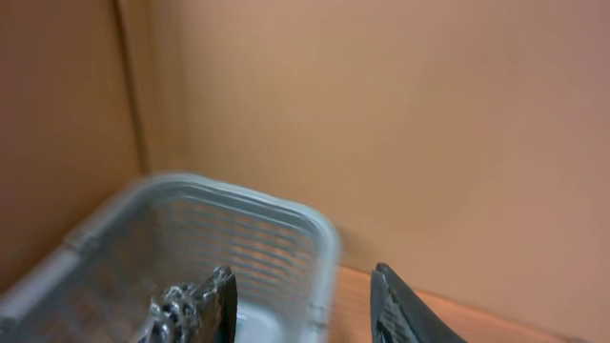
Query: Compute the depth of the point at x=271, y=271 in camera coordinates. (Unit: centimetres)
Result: I'd say 51.6 cm.
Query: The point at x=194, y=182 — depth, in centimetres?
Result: 45.3 cm.
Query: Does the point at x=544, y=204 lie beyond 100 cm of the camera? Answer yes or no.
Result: No.
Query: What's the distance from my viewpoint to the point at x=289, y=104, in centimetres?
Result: 53.4 cm from the camera.
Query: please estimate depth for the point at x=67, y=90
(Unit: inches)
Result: The camera is 15.3 in from the point at x=67, y=90.
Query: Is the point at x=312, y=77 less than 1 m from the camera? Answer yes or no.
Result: Yes.
